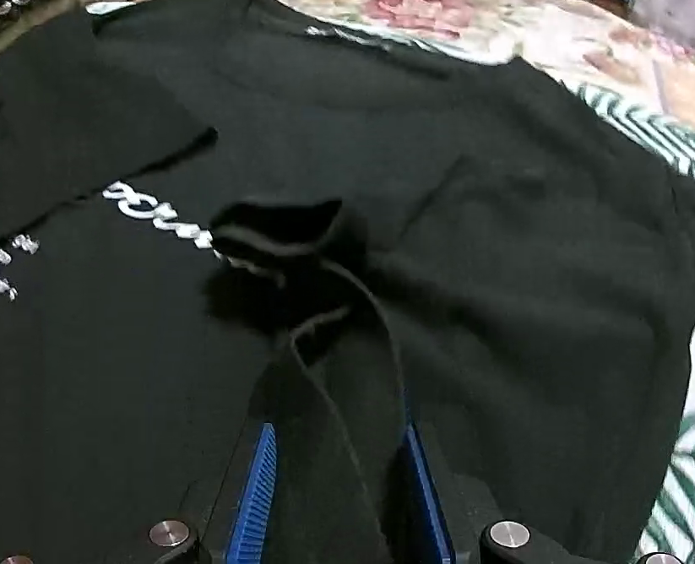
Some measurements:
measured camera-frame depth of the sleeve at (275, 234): 14.7 centimeters
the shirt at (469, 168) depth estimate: 19.7 centimeters
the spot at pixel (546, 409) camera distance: 13.6 centimeters
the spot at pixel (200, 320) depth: 15.1 centimeters
